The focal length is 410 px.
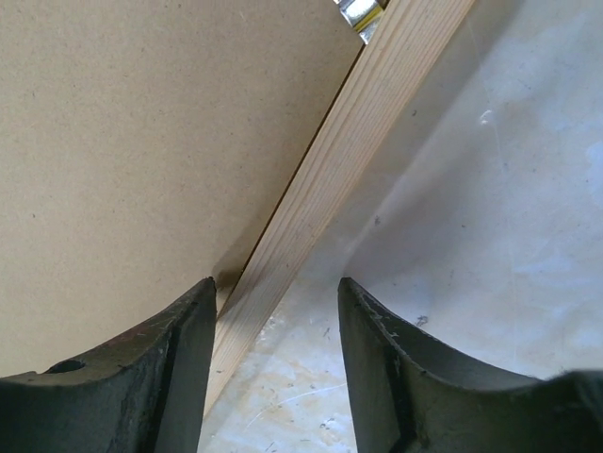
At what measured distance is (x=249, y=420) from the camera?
8.09 inches

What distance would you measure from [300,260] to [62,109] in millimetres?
92

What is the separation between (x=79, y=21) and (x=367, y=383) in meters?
0.126

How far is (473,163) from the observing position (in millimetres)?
117

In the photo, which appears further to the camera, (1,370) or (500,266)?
(1,370)

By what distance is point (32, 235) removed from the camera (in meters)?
0.164

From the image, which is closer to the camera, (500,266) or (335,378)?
(500,266)

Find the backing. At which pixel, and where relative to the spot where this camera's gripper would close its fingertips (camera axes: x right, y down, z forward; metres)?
[78,142], offset (-0.067, -0.050, -0.013)

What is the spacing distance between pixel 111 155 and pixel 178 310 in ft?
0.205

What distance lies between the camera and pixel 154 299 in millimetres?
166

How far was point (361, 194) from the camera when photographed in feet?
0.425

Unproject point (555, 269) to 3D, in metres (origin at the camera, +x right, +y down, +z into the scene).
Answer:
(0.079, 0.013, 0.127)

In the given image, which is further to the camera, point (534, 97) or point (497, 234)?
point (497, 234)

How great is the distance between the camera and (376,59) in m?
0.093

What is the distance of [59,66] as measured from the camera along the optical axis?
0.123 meters

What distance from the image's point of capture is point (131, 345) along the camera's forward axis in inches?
3.24

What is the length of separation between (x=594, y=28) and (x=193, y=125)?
0.345 ft

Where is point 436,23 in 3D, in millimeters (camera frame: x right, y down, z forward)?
(29, -43, 87)
